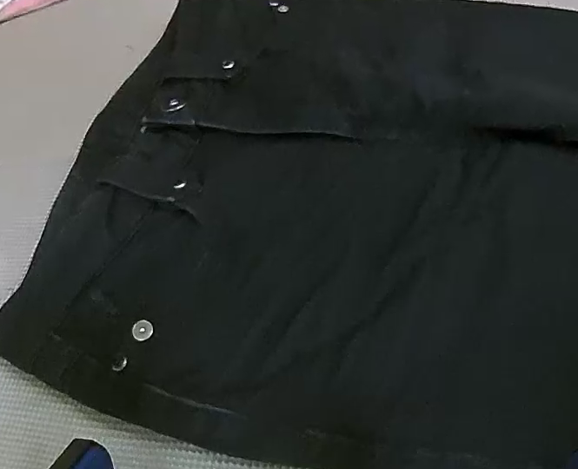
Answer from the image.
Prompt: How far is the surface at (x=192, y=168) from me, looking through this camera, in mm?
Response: 307

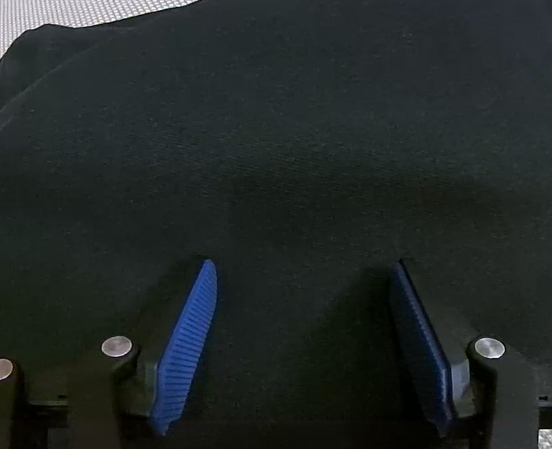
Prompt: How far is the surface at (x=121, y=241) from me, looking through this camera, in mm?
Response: 124

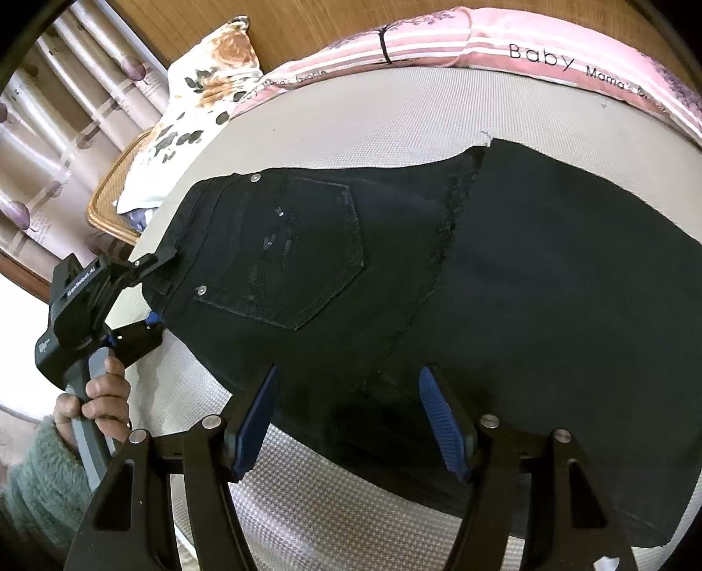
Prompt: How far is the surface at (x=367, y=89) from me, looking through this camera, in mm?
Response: 313

